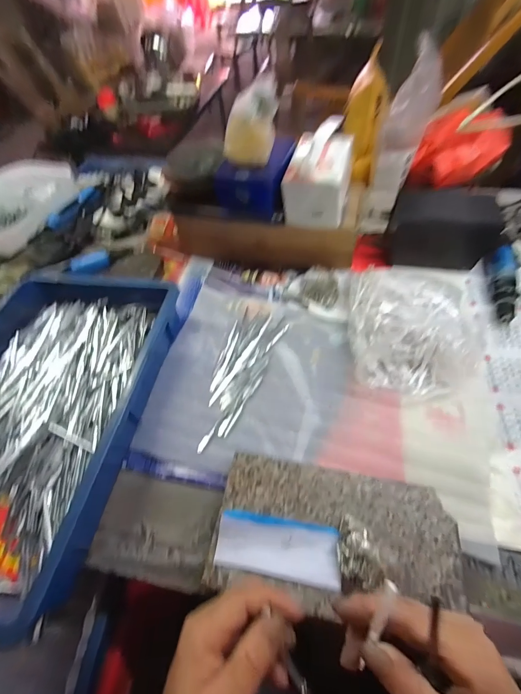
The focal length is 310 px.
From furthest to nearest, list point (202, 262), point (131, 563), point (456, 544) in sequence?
point (202, 262), point (131, 563), point (456, 544)

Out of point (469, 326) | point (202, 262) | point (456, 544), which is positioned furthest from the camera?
point (202, 262)

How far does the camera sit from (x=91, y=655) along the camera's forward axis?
376 mm

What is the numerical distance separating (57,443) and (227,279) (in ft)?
1.265

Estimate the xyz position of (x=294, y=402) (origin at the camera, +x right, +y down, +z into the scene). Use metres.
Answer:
(0.049, 0.079, 0.443)

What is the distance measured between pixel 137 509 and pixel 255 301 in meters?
0.367

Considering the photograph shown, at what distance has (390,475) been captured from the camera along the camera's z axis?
0.366 meters

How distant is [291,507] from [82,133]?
1725 millimetres

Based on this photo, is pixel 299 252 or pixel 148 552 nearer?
pixel 148 552

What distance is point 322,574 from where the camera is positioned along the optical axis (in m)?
0.298

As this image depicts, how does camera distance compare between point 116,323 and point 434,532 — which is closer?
point 434,532

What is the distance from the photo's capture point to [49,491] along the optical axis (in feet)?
1.233

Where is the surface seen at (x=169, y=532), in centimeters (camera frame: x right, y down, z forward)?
(-10.6, 21.7, 36.0)

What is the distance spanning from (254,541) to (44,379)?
377 millimetres

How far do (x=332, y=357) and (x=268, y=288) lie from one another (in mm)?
192

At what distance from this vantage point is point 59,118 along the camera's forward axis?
143.9 cm

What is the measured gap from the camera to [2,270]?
669mm

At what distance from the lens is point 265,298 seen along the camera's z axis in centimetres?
57.0

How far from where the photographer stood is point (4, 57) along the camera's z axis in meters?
1.790

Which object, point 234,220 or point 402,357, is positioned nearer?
point 402,357

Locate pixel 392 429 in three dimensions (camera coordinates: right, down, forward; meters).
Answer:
(0.171, 0.107, 0.400)

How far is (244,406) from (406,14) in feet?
6.267

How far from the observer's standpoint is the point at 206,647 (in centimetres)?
20.1
